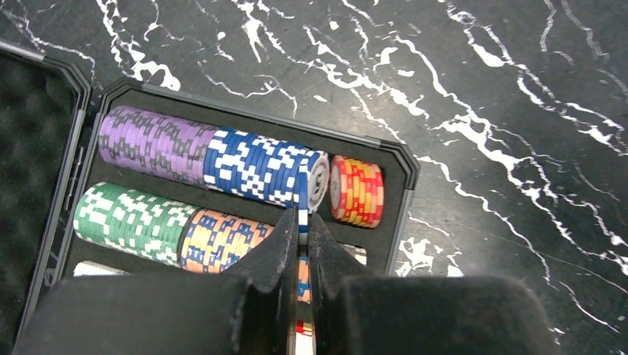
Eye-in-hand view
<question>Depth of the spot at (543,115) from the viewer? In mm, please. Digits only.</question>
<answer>241</answer>
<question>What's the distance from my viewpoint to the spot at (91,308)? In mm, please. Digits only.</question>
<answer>31</answer>
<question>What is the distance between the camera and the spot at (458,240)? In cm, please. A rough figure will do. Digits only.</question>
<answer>24</answer>
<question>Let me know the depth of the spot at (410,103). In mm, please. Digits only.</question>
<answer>246</answer>
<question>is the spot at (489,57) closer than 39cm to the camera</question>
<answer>Yes</answer>
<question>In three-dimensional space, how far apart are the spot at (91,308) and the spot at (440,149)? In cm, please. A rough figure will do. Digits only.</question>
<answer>25</answer>
